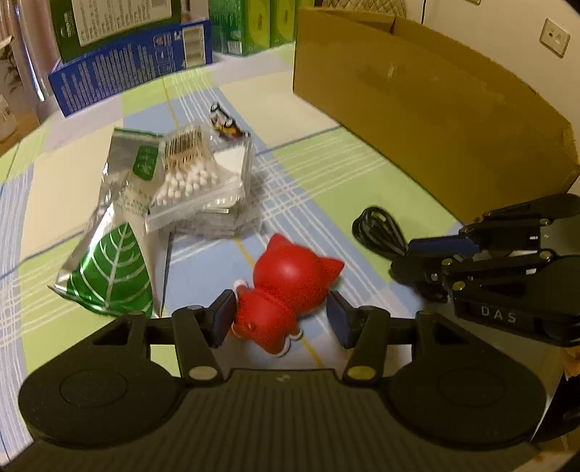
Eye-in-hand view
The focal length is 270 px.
Query: Where along the depth axis is the cardboard box near 435,120, counting from the camera (meters)?
Result: 0.200 m
Query: I need to know which is nearer the camera, the spot at 371,87 or the spot at 363,36.
Result: the spot at 363,36
Query: What is the depth value of the spot at 378,92 (meters)?
Result: 0.236 m
Query: At what distance from the camera does the spot at 426,161 appear (meters)?
Result: 0.233 m
Query: ok so the spot at 501,320 and the spot at 447,190, which one is further away from the camera in this shot
Result: the spot at 447,190
Query: Taking depth into account, what's the distance between the spot at 371,87 and the cardboard box near 435,120 (meters)?
Result: 0.077 m
Query: The spot at 102,428 is how far from the camera (meters)?
Result: 0.034 m
